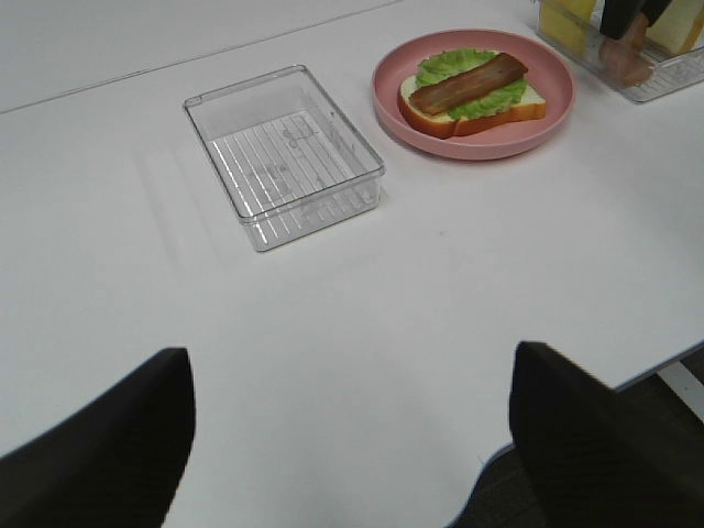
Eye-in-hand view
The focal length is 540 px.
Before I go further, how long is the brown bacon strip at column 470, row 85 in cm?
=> 12.1
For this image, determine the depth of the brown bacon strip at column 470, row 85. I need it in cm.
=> 55.3
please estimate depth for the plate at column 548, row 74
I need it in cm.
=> 59.0
